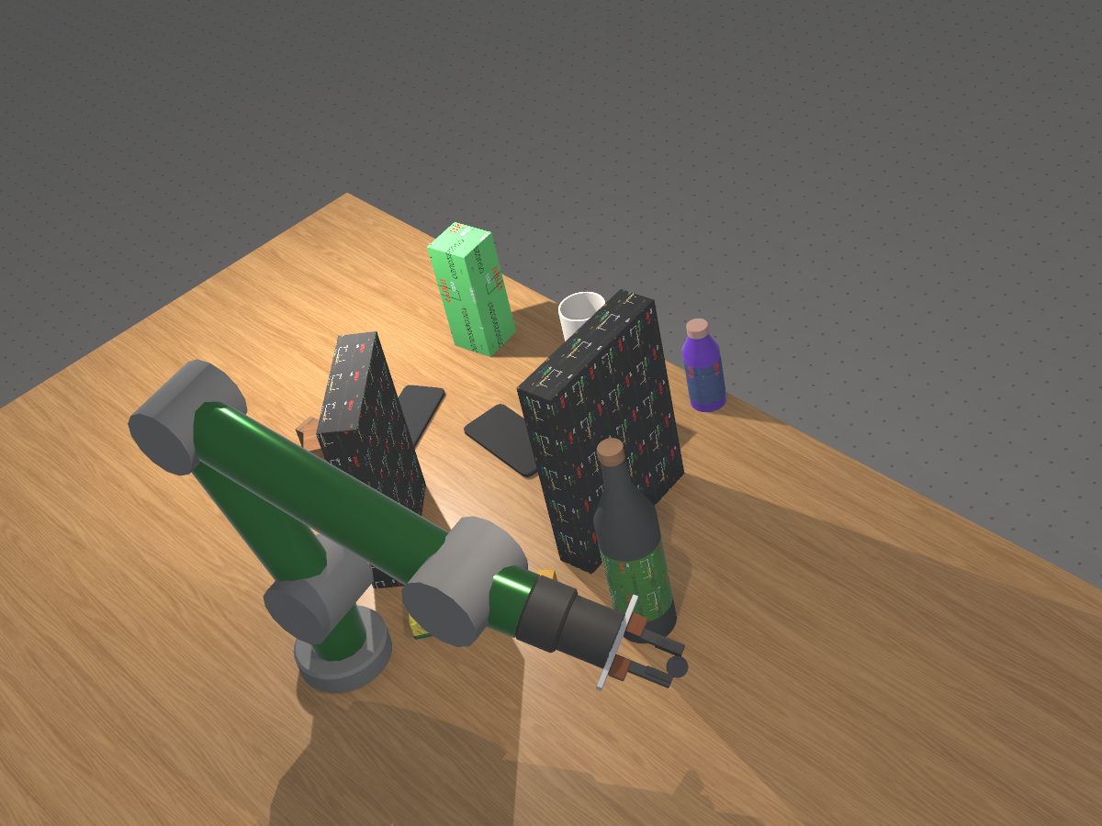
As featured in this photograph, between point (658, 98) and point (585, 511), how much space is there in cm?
233.0

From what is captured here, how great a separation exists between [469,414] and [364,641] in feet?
1.54

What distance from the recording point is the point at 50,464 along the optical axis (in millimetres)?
2484

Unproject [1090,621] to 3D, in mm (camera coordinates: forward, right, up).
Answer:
(1905, 638, -247)

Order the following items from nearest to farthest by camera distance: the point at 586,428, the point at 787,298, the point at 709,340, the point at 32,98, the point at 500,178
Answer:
the point at 586,428 → the point at 709,340 → the point at 787,298 → the point at 500,178 → the point at 32,98

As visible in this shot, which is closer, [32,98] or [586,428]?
[586,428]

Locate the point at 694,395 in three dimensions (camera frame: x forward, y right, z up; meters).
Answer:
(2.290, 0.204, 0.025)

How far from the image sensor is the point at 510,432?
7.657ft

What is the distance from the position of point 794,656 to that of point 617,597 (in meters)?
0.23

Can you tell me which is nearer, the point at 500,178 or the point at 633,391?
the point at 633,391

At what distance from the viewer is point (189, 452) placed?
1.83m

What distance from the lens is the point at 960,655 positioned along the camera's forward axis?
1.90 metres

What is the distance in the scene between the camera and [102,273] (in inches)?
158.12

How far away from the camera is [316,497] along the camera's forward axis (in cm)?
174.6

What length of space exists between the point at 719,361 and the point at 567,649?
714 millimetres

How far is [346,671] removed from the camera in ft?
6.60

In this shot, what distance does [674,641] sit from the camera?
1.67m
